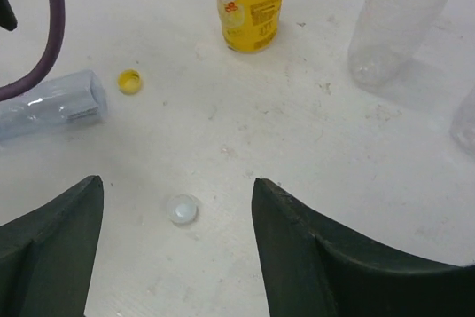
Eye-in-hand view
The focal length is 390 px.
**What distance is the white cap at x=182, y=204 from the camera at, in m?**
Looks like 0.411 m.

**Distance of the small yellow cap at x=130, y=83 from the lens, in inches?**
The small yellow cap at x=130, y=83 sits about 19.4 in away.

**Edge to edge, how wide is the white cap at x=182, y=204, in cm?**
About 3.3 cm.

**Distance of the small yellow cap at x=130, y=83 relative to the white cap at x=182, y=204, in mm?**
They're about 176 mm apart.

